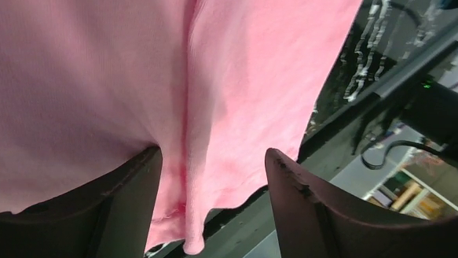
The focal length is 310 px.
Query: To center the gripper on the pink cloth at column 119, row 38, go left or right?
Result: Left
